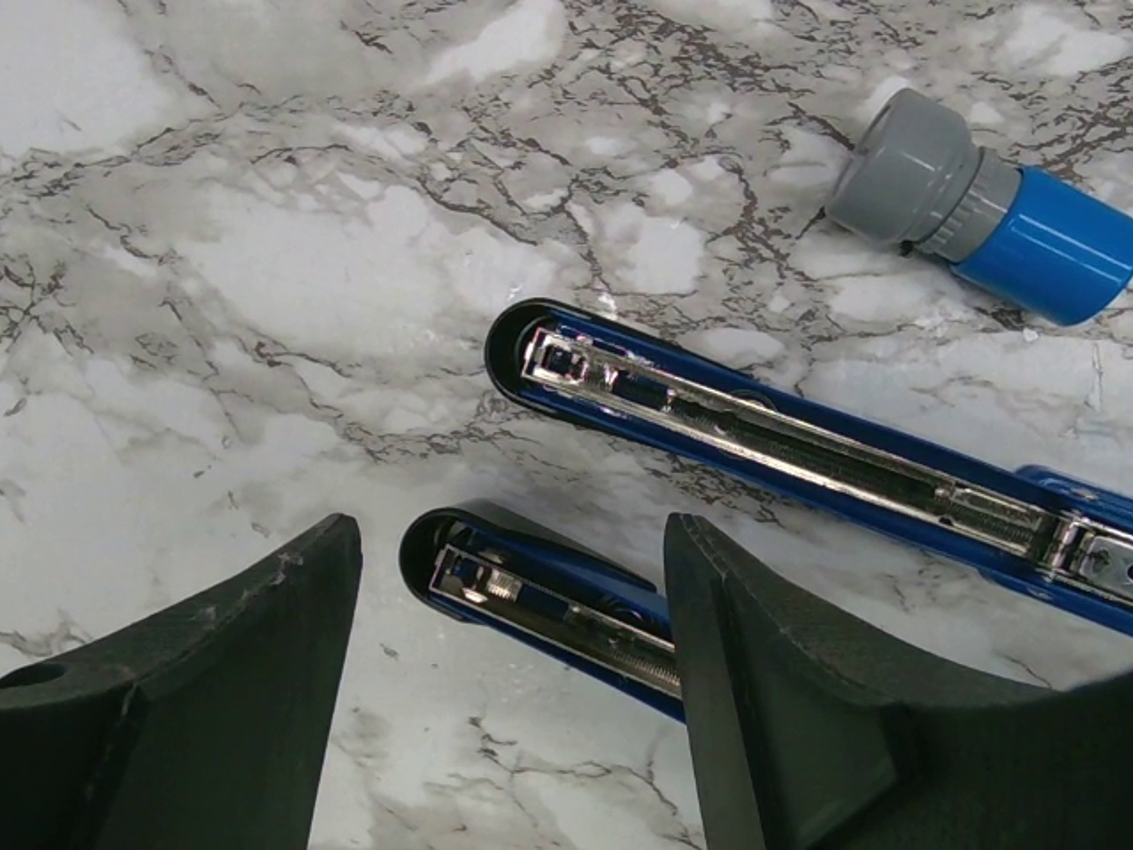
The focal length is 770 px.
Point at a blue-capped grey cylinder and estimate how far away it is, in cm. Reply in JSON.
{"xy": [1032, 239], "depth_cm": 16.9}
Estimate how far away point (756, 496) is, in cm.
21.0
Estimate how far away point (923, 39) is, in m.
0.192
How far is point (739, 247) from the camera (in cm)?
20.4
